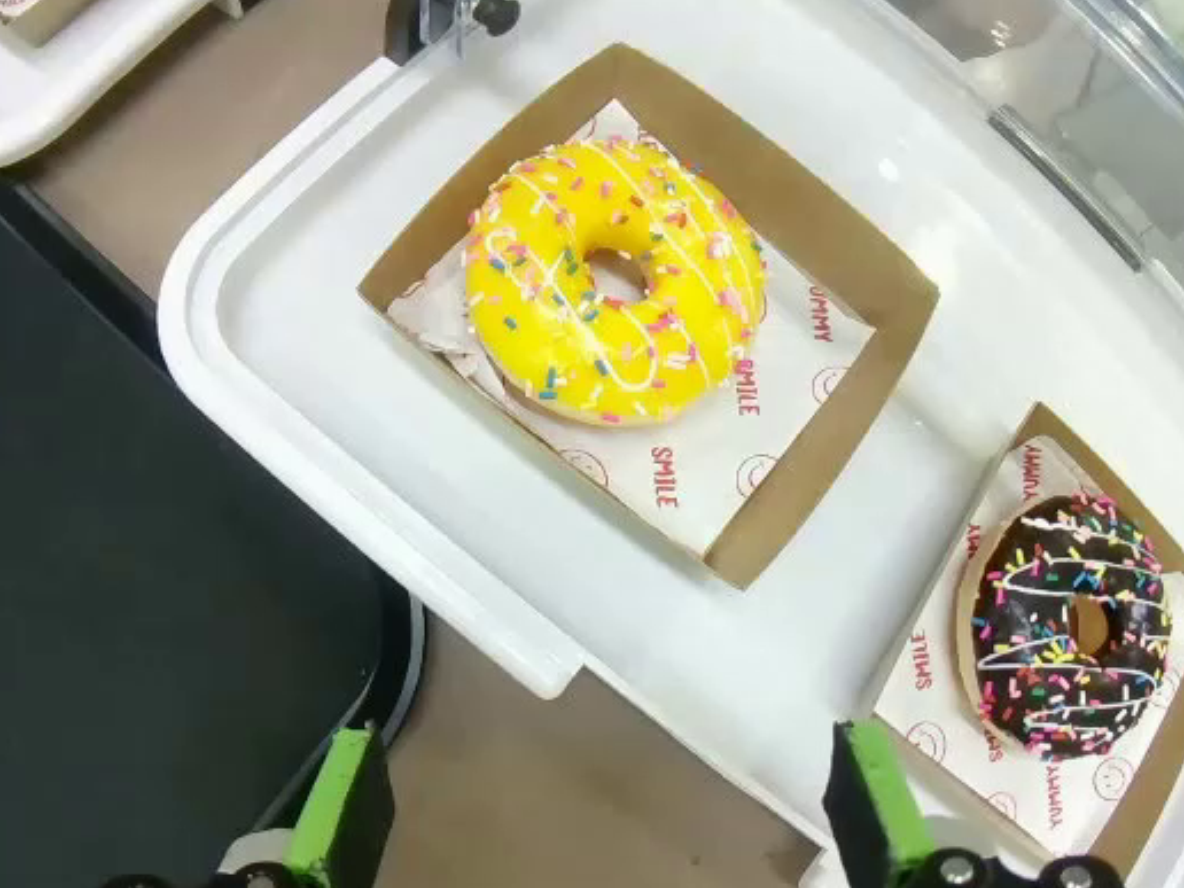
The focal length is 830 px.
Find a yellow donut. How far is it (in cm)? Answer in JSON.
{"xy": [604, 361], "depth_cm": 23.1}
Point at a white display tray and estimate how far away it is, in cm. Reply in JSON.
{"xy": [425, 480], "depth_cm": 24.9}
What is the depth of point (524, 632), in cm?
23.0
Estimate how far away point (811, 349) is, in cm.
27.2
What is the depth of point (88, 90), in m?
0.237
